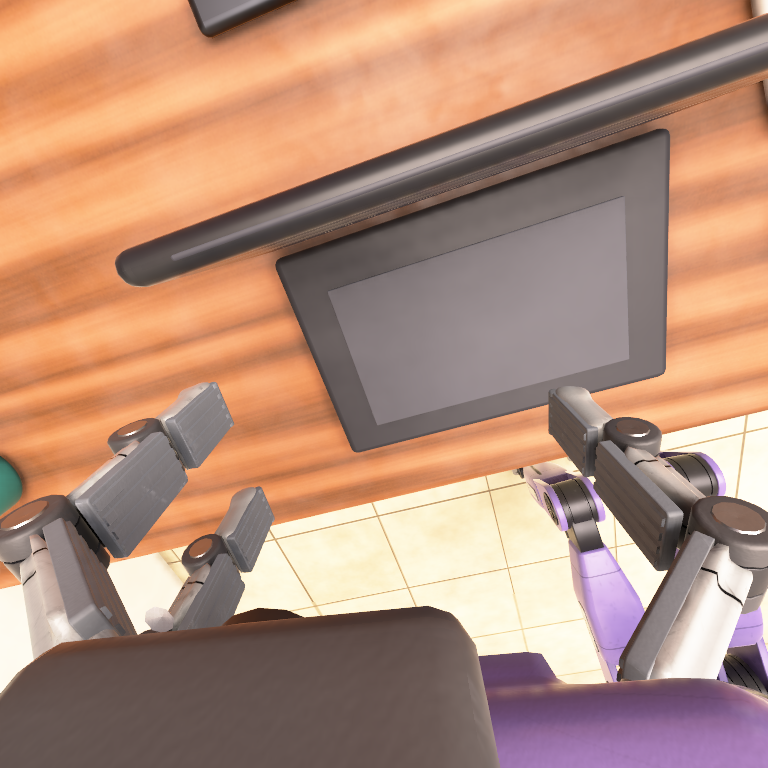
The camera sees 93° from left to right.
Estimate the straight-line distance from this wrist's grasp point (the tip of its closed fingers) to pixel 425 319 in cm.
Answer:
12.9

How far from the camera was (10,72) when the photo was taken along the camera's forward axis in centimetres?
21.5

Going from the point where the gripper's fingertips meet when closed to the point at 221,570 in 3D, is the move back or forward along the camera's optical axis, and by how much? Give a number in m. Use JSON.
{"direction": "back", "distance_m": 0.024}

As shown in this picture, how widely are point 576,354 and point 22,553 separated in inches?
11.78

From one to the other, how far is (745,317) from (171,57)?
16.81 inches

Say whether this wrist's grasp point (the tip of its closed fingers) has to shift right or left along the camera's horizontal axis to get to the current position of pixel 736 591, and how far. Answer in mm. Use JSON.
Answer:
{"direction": "right", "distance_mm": 65}

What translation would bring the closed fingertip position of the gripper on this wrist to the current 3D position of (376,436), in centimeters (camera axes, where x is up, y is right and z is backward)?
(-2.3, -1.0, -15.2)

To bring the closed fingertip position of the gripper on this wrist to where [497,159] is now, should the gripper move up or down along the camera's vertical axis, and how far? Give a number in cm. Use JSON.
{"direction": "up", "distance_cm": 8.2}

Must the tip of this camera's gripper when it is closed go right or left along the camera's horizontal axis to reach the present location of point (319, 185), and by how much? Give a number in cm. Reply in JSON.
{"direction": "left", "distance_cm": 2.1}

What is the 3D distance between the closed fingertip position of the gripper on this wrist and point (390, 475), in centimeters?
19.8

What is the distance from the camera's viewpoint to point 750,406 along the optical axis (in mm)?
305

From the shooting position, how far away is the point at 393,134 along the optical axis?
226 millimetres

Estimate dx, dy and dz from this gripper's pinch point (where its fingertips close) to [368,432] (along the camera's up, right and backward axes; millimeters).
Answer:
(-20, -17, -150)

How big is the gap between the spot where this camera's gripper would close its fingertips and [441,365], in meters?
0.13

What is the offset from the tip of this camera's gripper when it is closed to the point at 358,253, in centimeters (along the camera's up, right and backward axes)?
(10.9, -2.1, -9.0)

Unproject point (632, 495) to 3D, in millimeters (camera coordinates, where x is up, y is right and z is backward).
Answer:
(-30, 66, -96)

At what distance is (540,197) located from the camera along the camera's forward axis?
228mm

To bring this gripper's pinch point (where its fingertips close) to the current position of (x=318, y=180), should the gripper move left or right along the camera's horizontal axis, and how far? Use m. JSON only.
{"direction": "left", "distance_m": 0.022}

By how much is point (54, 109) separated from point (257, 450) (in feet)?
0.88

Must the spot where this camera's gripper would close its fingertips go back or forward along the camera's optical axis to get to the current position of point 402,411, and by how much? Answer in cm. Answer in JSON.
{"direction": "forward", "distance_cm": 13.9}
